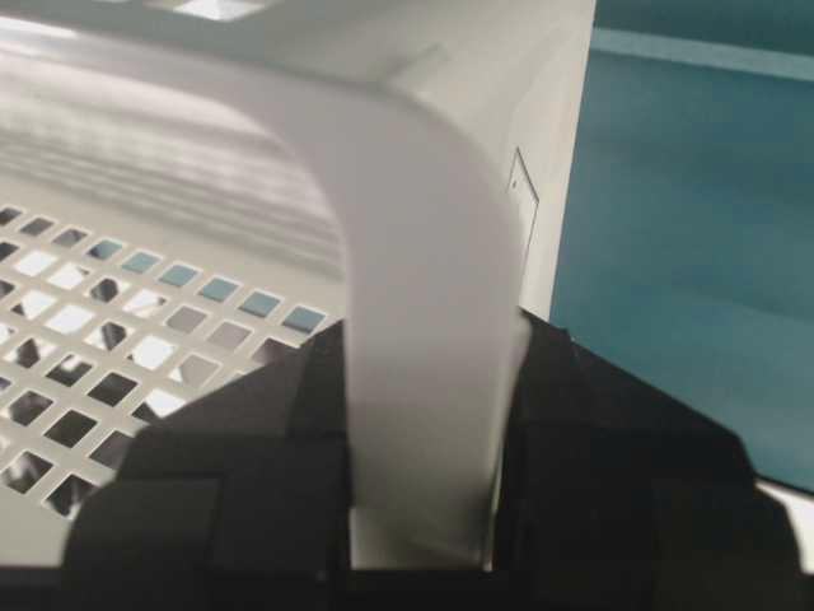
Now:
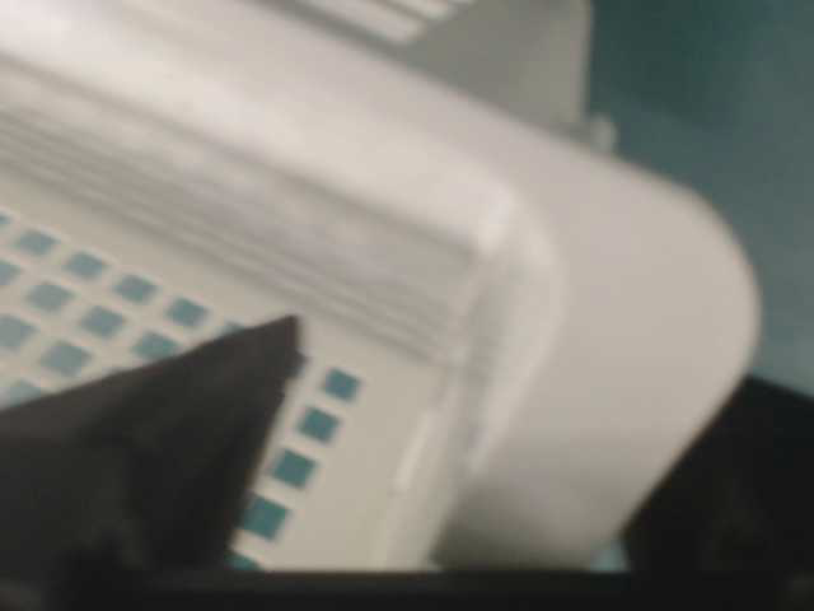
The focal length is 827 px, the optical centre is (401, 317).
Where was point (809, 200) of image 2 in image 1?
out of view
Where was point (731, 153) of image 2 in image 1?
out of view
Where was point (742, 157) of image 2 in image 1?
out of view
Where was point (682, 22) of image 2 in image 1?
out of view
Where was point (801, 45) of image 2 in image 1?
out of view
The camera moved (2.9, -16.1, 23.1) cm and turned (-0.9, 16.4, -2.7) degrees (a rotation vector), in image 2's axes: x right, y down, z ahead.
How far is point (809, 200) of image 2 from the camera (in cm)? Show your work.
Match in image 1: out of view, so can't triangulate
Depth ≈ 18.0 cm
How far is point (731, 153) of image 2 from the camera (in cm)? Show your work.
Match in image 1: out of view, so can't triangulate
Depth ≈ 17.9 cm
